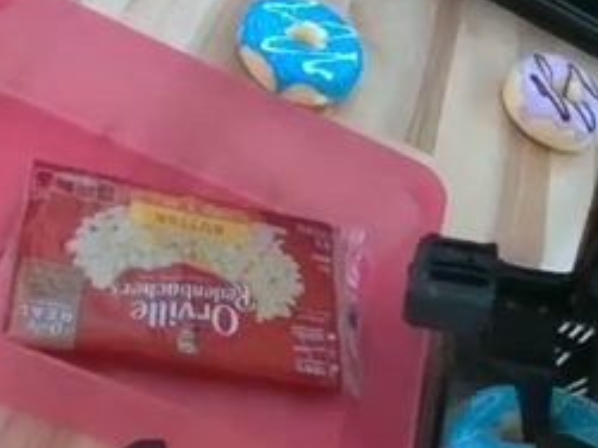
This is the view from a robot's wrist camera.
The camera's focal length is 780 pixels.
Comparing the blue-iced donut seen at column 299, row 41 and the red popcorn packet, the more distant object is the blue-iced donut.
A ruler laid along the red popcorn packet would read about 17.5 cm.
